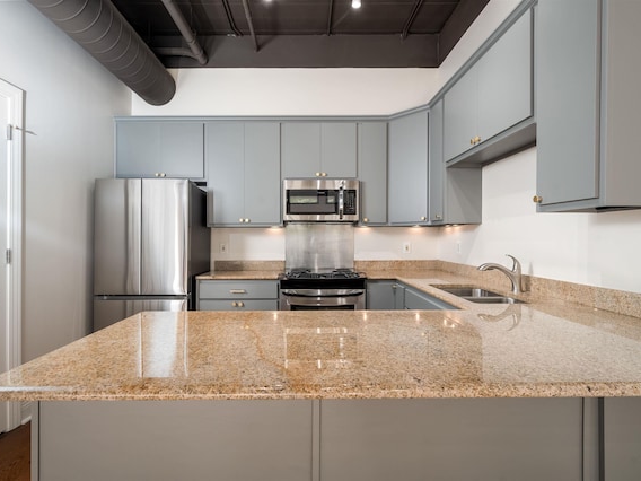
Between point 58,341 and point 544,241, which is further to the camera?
point 58,341

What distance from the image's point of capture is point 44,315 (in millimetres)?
2407

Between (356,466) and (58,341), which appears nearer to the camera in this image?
(356,466)

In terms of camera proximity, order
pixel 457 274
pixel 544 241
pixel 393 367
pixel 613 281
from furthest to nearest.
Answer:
pixel 457 274 → pixel 544 241 → pixel 613 281 → pixel 393 367

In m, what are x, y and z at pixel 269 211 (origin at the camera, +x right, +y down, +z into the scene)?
(-0.51, -0.29, 3.32)

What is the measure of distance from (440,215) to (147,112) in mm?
3117

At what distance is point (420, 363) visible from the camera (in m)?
0.84

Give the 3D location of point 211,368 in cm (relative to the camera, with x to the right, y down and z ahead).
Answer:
(-26, 30, 79)

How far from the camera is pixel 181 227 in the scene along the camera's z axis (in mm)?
2793

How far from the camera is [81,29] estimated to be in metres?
2.18

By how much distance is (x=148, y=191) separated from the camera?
2784mm

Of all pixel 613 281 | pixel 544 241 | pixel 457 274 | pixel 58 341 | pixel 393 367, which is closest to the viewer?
pixel 393 367

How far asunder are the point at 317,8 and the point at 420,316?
3057mm

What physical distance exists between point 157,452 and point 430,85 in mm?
3879

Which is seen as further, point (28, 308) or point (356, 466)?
point (28, 308)

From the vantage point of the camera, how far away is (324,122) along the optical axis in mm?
3322

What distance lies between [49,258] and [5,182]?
0.61 meters

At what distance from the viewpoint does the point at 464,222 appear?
9.36ft

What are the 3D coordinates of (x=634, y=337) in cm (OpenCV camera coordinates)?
(104, 32, 116)

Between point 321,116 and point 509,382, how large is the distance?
9.88 feet

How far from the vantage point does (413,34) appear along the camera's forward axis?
11.7 feet

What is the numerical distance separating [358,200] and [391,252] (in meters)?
0.74

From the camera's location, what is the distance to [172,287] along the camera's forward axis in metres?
2.78
